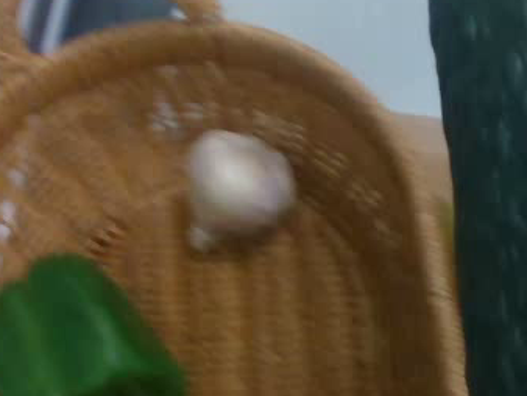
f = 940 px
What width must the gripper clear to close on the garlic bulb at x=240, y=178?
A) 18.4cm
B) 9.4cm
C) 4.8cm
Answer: C)
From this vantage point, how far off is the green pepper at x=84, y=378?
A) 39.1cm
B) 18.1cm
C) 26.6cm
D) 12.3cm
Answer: A)
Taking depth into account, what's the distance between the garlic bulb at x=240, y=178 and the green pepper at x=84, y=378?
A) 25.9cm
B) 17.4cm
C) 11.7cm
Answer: C)
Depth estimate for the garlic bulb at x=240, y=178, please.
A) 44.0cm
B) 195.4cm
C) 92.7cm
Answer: A)
